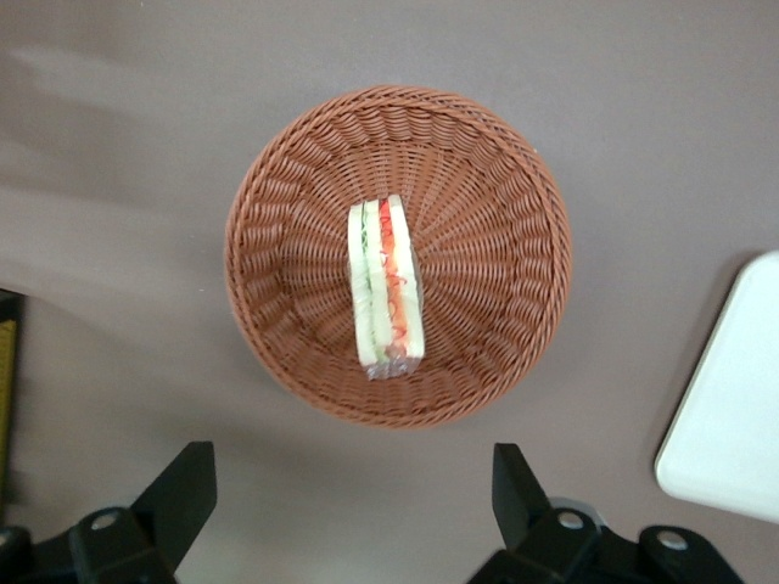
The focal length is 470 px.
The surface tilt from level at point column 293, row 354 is 59°.
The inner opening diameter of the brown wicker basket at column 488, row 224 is 10.8 inches.
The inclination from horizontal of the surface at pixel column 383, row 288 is 40°.
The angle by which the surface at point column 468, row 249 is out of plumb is 89°.
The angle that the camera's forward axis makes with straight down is 13°.
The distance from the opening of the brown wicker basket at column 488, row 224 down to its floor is 1.8 inches.
